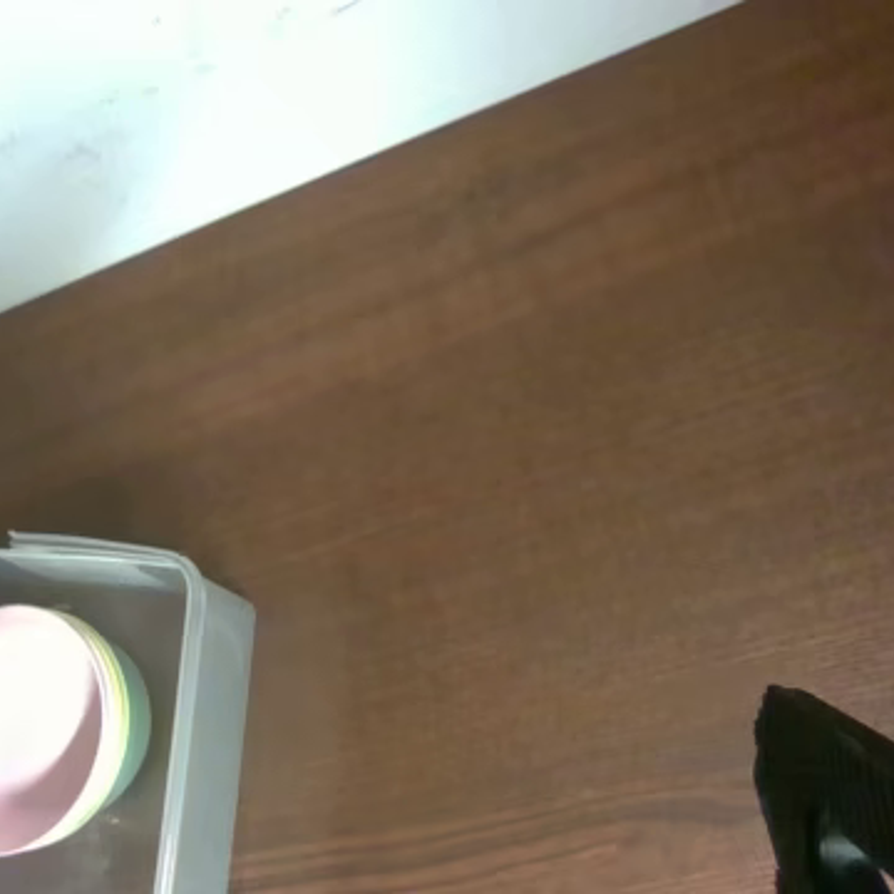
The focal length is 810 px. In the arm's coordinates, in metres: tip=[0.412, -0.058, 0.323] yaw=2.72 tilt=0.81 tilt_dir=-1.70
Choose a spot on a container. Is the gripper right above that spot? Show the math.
Container: at (165, 853)
Spot straight below the gripper: (527, 729)
Gap right in the picture ≈ -0.155 m
Gap up in the picture ≈ -0.053 m
Picture right, in the arm's axes = (cos(yaw), sin(yaw)) = (cos(2.72), sin(2.72)) = (-0.912, 0.409)
Picture up, in the arm's axes = (-sin(yaw), cos(yaw)) = (-0.409, -0.912)
Move = gap right × picture right + gap up × picture up = -0.155 × (-0.912, 0.409) + (-0.053) × (-0.409, -0.912) = (0.163, -0.015) m
Target = tip + move = (0.412, -0.058) + (0.163, -0.015) = (0.575, -0.073) m
Distance to move = √(0.163² + (-0.015)²) = 0.164 m
Lined up (within 0.02 m)? 0.164 ≥ 0.02, so no
